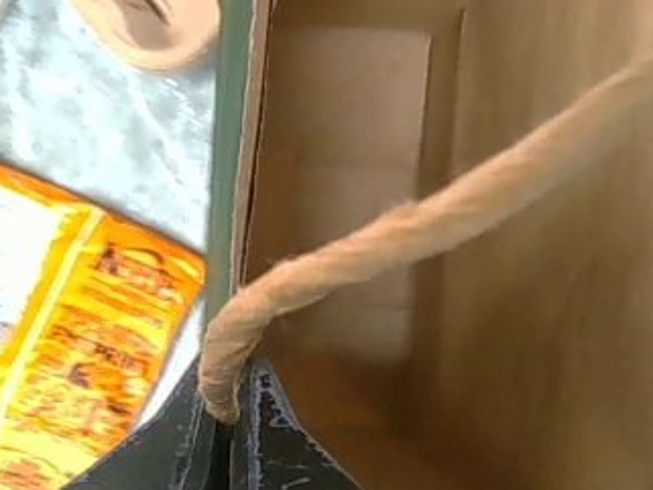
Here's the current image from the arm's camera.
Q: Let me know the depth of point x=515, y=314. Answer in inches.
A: ~10.5 in
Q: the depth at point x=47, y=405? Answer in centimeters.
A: ~44.2 cm
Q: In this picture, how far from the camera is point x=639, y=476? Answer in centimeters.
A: ~20.8 cm
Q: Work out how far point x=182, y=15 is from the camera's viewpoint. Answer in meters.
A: ~0.453 m
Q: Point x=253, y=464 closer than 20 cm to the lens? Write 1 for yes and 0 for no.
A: 1
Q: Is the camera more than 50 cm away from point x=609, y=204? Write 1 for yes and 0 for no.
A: 0
